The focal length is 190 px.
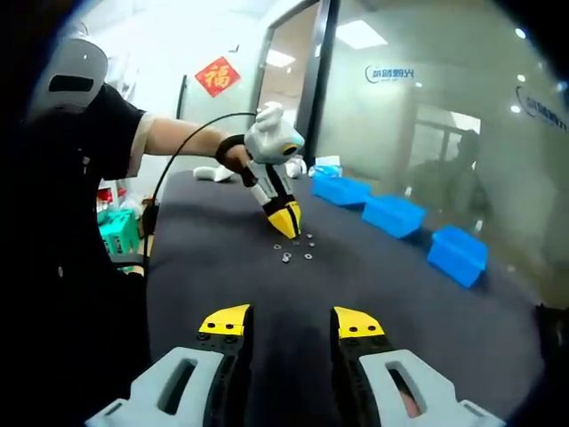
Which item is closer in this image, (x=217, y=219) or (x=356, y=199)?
(x=217, y=219)

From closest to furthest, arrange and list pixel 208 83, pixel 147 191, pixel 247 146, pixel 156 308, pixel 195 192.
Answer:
pixel 156 308, pixel 247 146, pixel 195 192, pixel 208 83, pixel 147 191

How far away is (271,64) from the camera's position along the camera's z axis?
1386 millimetres

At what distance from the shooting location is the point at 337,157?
0.760 metres

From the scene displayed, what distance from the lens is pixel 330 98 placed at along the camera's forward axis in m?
0.810

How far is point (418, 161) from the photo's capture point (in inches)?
20.38

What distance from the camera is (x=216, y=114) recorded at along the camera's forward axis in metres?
1.460

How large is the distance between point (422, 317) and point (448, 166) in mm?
516

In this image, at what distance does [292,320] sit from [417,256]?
0.270m

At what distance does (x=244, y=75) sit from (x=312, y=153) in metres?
1.243

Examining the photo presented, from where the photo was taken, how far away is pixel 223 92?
1.381 m

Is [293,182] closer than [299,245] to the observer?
No

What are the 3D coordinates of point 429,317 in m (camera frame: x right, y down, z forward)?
(0.160, 0.114, 0.156)

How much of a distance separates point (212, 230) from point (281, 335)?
198 mm

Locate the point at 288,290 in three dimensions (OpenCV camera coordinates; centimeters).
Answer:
(-0.5, 7.3, 18.8)

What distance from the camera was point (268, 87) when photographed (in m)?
1.488

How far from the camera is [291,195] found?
0.318m

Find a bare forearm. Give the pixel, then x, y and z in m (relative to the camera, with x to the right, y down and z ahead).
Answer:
[182, 133], at (-0.194, -0.151, 0.265)
